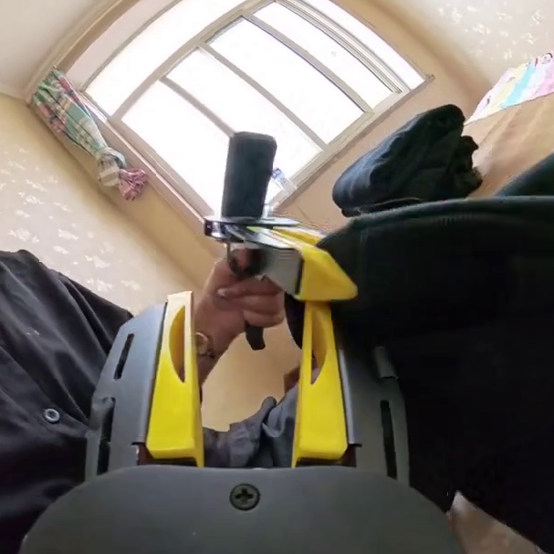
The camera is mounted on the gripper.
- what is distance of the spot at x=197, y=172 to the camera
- approximately 1.639 metres
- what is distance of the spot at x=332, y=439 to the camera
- approximately 0.060 metres
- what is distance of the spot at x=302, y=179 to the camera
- approximately 1.596 metres
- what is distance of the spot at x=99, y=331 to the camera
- approximately 0.272 metres
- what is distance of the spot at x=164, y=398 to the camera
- approximately 0.064 metres
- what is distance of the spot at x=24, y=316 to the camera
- approximately 0.186 metres
